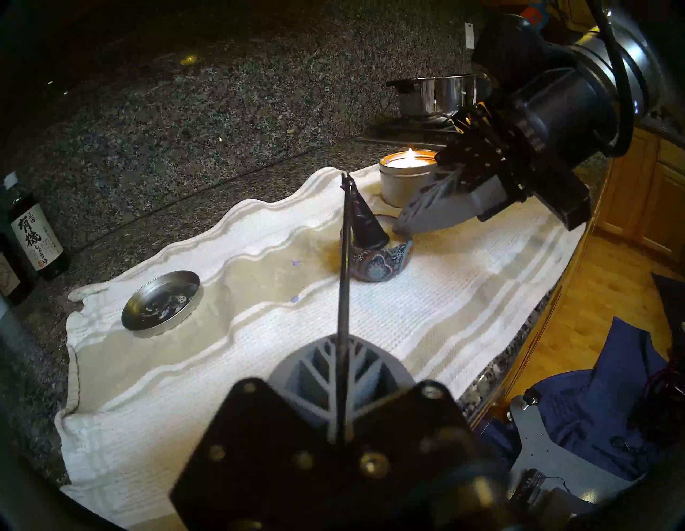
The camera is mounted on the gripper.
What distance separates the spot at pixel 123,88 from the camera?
about 0.379 meters
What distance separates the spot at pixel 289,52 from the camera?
about 0.547 meters
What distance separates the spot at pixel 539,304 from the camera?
about 0.171 meters
